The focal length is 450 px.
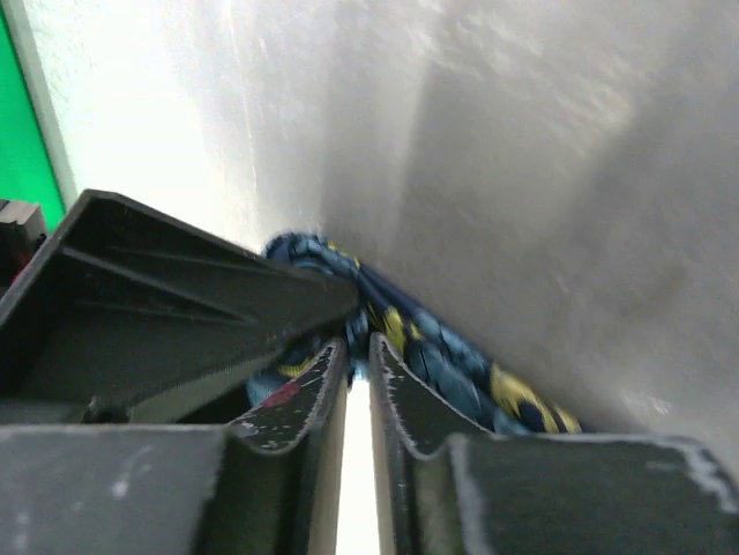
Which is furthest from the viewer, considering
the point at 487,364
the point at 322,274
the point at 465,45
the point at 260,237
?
the point at 260,237

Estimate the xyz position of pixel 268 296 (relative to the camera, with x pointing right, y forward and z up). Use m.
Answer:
(-0.030, 0.135, -0.005)

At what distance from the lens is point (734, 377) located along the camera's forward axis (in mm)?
86

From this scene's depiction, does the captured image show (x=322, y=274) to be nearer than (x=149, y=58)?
Yes

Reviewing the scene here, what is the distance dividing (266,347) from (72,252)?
2.05 inches

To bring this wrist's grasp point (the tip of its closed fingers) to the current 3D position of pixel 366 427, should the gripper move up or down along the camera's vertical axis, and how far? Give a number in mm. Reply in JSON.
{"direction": "down", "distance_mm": 40}

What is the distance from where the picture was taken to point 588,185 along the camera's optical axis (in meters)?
0.09

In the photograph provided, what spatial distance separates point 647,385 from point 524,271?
3.6cm

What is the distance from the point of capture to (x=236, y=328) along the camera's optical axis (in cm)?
12.3

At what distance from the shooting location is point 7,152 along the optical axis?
1.067ft

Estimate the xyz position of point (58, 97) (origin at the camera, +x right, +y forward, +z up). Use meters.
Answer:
(-0.200, 0.287, 0.118)

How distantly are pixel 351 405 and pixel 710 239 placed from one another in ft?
0.46

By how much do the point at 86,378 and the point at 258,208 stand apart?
96 millimetres

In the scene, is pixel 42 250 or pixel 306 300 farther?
pixel 306 300

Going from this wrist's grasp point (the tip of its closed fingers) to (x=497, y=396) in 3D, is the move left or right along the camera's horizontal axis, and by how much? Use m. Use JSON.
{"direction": "right", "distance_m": 0.038}

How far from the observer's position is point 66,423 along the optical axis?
0.08 metres

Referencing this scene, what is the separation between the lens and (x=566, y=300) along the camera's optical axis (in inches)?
4.09

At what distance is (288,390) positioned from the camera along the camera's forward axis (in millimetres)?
97

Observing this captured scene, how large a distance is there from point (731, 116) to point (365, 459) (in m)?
0.17

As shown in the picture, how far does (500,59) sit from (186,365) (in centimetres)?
9.8

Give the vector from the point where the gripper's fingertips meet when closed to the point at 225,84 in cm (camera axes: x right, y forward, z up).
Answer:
(-4.8, 1.2, 9.0)

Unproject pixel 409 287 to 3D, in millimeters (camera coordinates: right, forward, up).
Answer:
(12, 138, -2)

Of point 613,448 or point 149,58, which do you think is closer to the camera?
point 613,448

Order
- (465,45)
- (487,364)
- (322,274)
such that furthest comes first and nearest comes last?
(322,274) → (487,364) → (465,45)

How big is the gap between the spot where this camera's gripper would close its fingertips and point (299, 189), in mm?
56

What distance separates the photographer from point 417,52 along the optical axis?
0.10m

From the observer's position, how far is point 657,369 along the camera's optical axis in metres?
0.10
